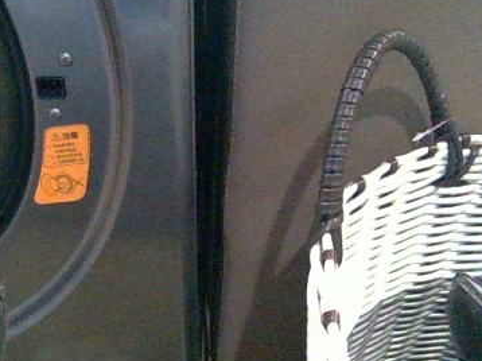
Input: Determine the axial distance between the fingertips and the woven white-grey-black basket @ [466, 247]. Reply in plain English.
Output: 8.7 inches in the pointing direction.
Input: How far do the fingertips need to slide left or right to match up with the woven white-grey-black basket @ [466, 247]? Reply in plain English.
Output: For the woven white-grey-black basket @ [466, 247]: 7.8 inches to the right.
